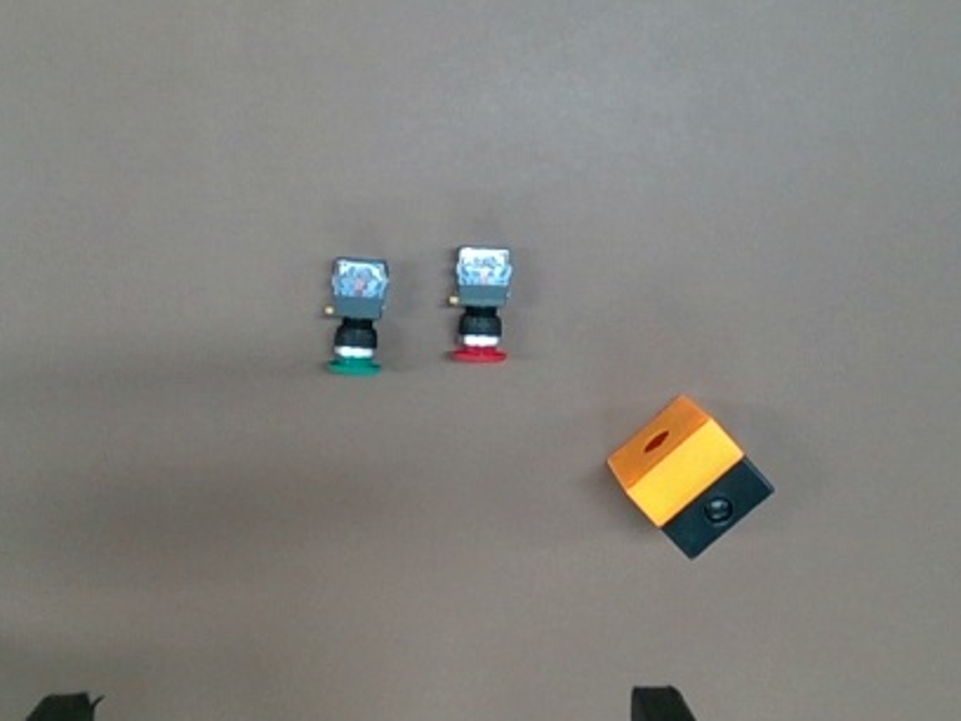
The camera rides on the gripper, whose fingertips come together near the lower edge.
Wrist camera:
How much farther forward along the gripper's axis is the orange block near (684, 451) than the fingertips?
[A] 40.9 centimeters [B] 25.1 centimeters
A

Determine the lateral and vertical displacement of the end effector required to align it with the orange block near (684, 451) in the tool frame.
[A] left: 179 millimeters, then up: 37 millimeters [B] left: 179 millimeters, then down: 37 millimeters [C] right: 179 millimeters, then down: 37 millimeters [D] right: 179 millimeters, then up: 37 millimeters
C

